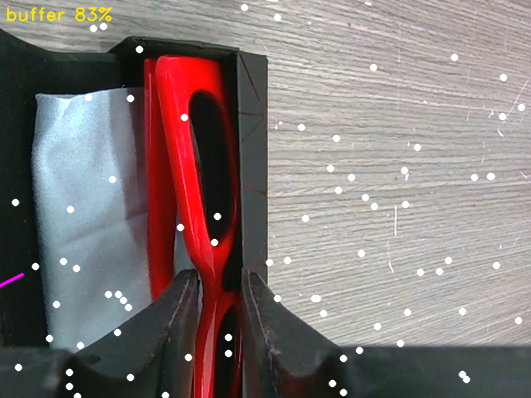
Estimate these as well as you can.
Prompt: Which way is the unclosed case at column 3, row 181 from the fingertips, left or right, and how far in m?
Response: left: 0.055

